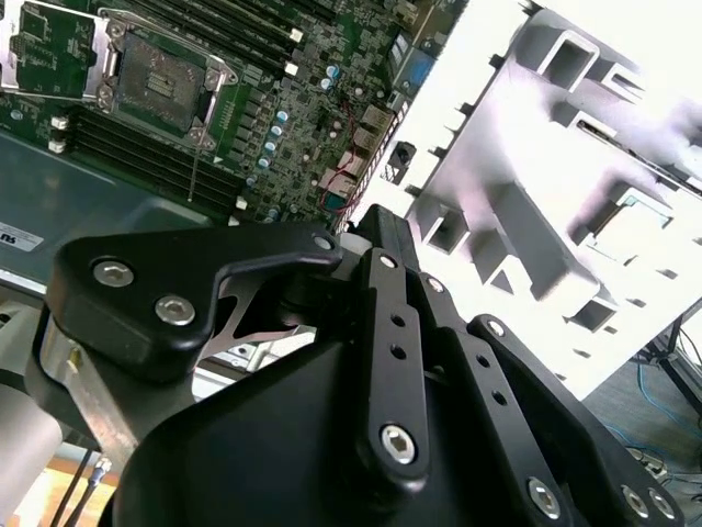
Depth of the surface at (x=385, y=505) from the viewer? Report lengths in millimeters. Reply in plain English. Seen from the camera, the surface at (x=385, y=505) lies at a depth of 60 millimeters.
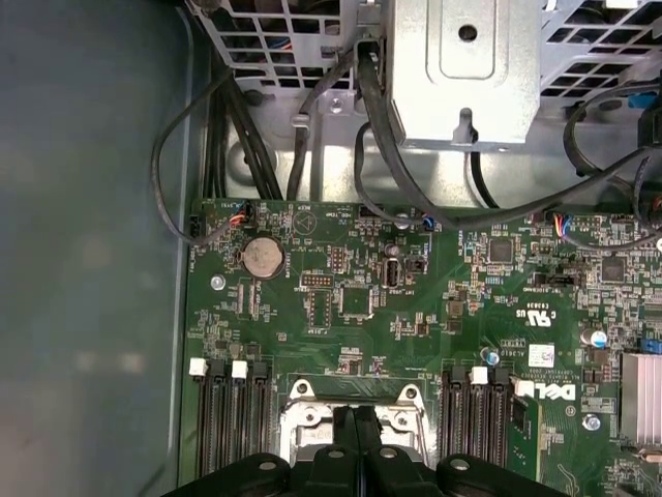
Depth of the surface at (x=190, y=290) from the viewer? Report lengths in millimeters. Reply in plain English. Seen from the camera, the surface at (x=190, y=290) lies at a depth of 214 millimeters.
